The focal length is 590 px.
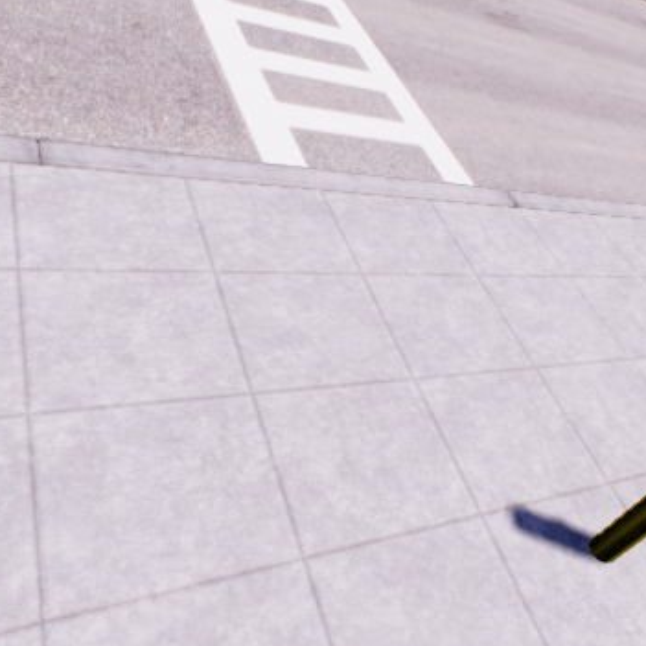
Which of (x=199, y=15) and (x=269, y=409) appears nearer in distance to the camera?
(x=269, y=409)

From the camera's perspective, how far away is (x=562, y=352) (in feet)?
17.8

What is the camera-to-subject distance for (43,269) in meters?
4.58

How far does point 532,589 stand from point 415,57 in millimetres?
9462

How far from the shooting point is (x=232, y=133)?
715 centimetres

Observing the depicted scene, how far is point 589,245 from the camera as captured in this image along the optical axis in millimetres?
7106

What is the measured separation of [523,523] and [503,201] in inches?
177

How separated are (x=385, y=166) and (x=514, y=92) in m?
4.89

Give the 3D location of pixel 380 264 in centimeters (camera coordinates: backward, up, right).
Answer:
(-567, 53, 58)

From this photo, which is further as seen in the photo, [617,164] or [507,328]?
[617,164]

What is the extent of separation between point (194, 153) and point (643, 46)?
54.3ft

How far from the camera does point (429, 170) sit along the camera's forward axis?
788 centimetres

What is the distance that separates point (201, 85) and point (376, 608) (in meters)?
6.50

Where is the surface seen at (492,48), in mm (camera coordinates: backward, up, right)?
(-12417, 5535, 3558)

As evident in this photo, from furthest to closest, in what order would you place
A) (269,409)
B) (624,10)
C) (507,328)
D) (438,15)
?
(624,10) > (438,15) > (507,328) > (269,409)

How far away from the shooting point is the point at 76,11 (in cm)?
813

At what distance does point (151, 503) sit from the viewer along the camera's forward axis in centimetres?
346

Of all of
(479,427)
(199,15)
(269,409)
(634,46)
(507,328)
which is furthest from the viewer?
(634,46)

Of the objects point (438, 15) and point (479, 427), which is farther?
point (438, 15)

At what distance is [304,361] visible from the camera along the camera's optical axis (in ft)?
14.9

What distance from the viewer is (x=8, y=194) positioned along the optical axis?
5058mm

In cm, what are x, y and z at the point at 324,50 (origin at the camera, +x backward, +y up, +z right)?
(-964, 405, 14)

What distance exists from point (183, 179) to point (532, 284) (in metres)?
3.58
